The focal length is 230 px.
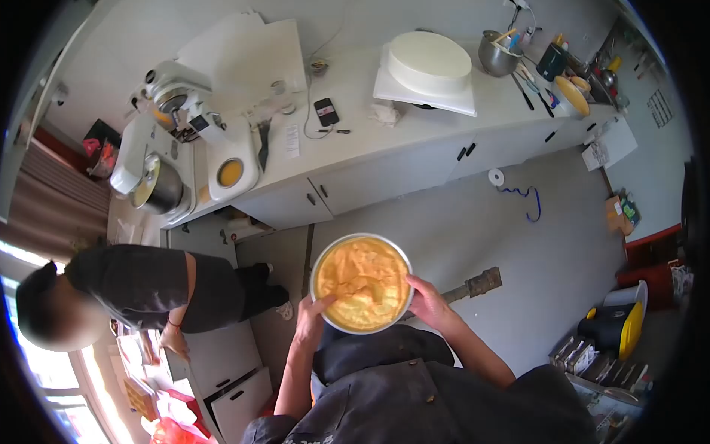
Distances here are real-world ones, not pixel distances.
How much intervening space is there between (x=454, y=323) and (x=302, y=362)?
1.056 ft

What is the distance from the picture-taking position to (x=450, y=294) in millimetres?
1496

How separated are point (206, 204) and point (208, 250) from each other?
56.8cm

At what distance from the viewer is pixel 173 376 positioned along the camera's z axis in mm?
425

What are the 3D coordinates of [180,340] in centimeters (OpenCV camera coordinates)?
(-50.2, 35.3, 46.0)

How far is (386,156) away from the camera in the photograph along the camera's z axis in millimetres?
950

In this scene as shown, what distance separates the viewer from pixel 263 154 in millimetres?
837

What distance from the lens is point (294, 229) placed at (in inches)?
63.04

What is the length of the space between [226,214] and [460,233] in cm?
166.8

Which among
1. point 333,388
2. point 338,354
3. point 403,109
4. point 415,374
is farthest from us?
point 403,109

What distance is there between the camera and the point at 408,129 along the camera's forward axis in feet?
2.798

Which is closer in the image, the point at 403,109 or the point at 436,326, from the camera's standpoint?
the point at 436,326

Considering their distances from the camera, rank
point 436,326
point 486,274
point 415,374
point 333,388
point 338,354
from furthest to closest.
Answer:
point 486,274
point 338,354
point 436,326
point 333,388
point 415,374

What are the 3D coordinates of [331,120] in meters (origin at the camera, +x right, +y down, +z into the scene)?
(-0.093, -0.400, 0.844)

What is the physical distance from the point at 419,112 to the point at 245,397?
1.604m

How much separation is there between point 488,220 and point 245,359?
6.458 feet

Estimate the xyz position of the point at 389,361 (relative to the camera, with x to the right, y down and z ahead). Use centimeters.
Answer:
(7.6, 30.0, 42.7)

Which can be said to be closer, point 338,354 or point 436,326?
point 436,326

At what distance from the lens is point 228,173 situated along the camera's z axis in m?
0.781

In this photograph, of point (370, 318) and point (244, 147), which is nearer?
point (370, 318)

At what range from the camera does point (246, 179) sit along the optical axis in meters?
0.798

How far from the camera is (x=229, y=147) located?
0.818 m

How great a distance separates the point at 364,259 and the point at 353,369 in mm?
254
